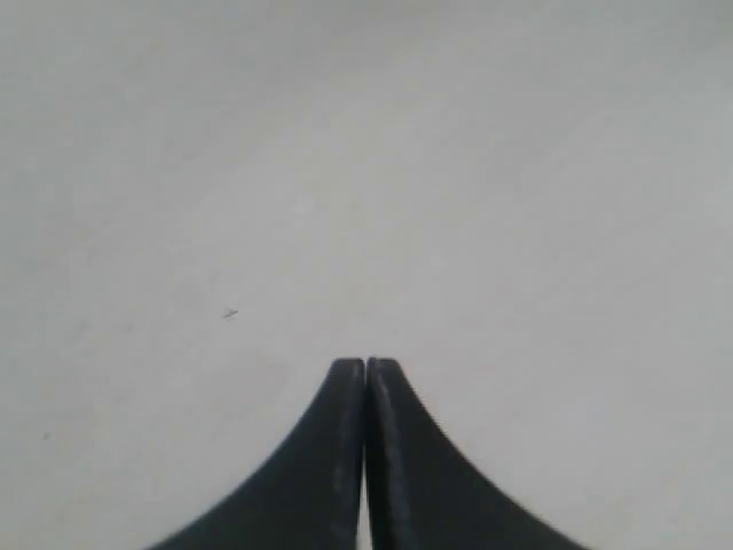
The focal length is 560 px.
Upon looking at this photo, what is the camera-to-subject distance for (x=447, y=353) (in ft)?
1.139

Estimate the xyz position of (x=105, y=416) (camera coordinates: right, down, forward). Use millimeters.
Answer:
(-163, 105, 359)

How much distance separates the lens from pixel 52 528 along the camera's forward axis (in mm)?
352

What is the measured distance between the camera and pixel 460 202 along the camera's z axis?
35.7 cm

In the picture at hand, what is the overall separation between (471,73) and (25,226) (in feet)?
1.021

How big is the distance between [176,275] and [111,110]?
122 mm

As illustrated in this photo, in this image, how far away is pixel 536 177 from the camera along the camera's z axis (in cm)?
35.5

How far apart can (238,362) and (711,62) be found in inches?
13.73

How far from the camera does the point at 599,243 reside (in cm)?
34.7

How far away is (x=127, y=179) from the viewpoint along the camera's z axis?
37.8 cm

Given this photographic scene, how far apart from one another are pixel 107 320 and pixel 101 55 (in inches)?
7.10

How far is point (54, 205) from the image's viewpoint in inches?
14.96

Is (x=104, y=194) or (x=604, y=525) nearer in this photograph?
(x=604, y=525)

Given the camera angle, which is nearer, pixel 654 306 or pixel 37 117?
pixel 654 306

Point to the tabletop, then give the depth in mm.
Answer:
(482, 172), 358 mm

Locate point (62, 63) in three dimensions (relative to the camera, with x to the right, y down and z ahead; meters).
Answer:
(-0.208, -0.128, 0.392)

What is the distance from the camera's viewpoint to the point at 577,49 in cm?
36.1
